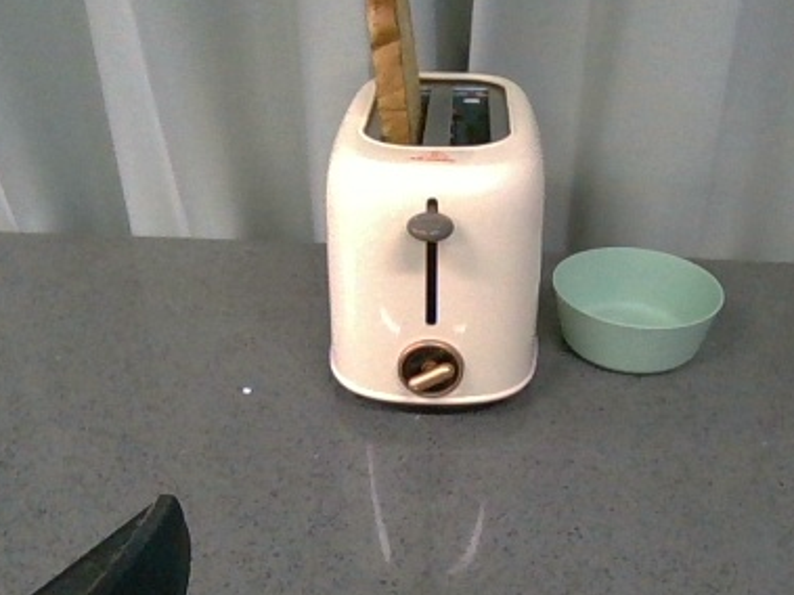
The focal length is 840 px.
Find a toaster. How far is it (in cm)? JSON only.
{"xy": [432, 218], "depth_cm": 43.8}
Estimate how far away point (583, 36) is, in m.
0.661
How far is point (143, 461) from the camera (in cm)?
49.1
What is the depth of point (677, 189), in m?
0.708
